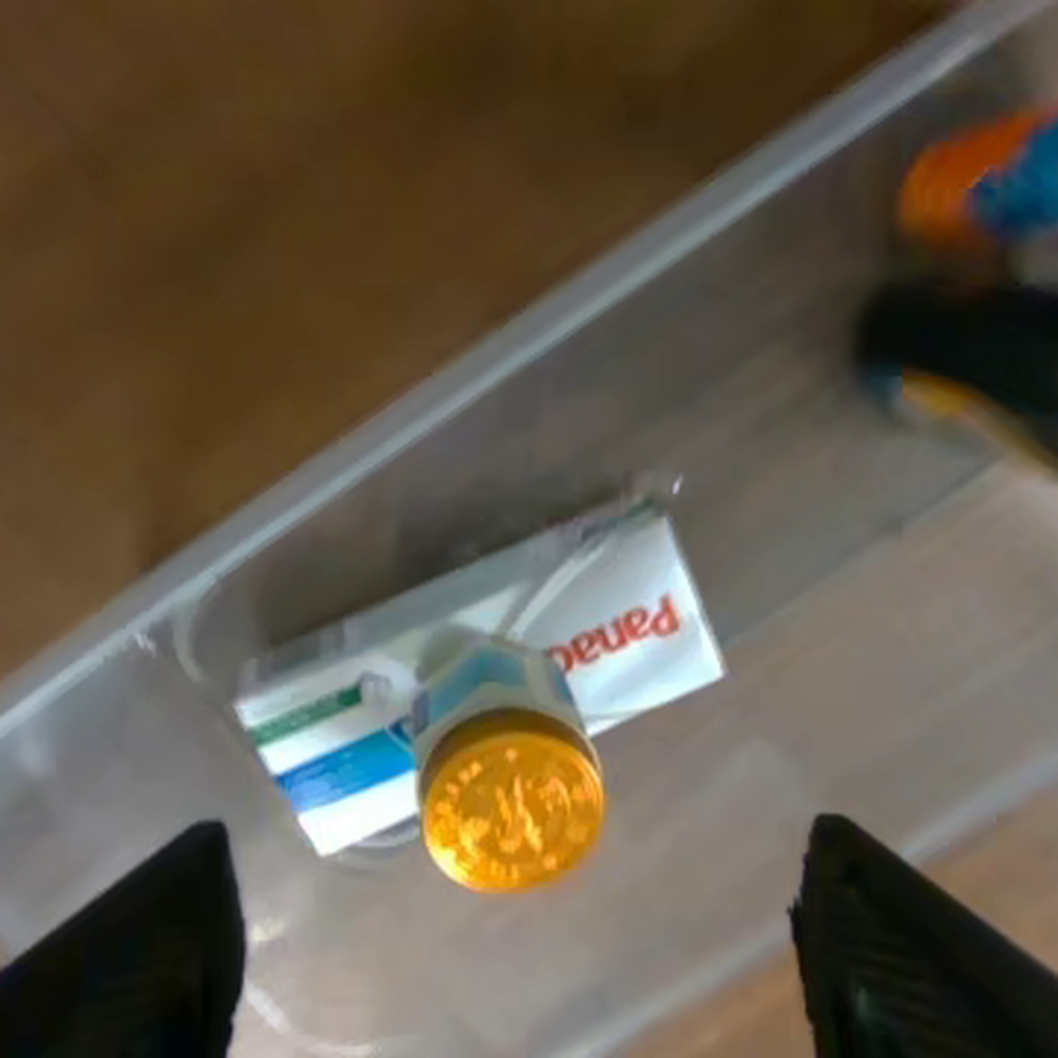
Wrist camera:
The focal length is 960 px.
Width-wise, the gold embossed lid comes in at 0.04m.
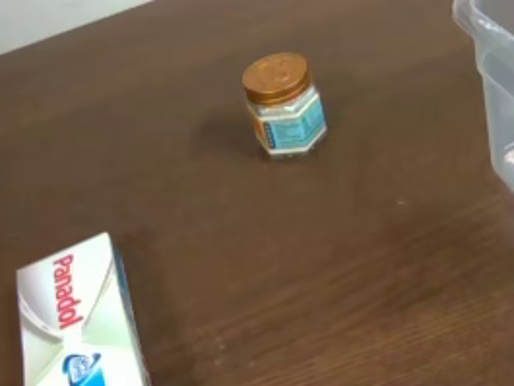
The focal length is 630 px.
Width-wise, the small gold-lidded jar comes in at 0.04m.
